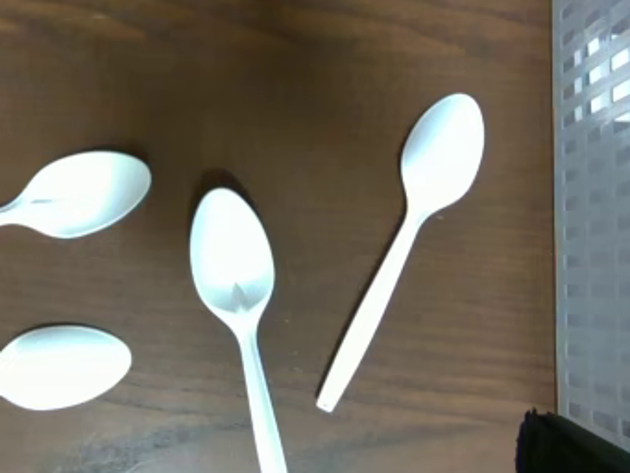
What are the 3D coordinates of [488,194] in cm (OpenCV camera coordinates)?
(8.4, -2.1, 31.0)

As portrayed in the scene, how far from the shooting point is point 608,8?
274mm

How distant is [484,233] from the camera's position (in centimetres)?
30.7

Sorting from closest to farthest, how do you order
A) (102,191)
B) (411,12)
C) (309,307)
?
(102,191) → (309,307) → (411,12)

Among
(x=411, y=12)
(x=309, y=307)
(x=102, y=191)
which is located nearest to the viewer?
(x=102, y=191)

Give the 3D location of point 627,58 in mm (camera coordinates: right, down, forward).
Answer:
(122, -71, 255)

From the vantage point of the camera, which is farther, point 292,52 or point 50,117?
point 292,52

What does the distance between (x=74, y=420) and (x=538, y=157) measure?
10.18 inches

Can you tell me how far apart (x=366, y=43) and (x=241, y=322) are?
152mm

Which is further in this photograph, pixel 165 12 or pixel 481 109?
pixel 481 109

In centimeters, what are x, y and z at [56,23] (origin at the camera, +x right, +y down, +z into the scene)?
(-12.8, -10.5, 28.0)

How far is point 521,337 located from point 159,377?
17.5cm

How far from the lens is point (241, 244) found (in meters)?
0.276

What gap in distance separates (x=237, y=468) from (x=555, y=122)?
23.1 centimetres

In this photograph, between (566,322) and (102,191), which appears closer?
(102,191)

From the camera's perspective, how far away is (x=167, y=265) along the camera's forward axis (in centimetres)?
27.9

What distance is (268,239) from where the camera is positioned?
0.947 ft

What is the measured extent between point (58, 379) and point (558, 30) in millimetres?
300

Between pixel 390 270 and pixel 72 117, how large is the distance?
17.0cm

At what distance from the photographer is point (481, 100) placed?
0.314m

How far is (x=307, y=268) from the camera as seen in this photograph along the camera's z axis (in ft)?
0.952

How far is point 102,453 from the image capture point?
265mm

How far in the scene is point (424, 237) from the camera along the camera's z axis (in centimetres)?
30.2
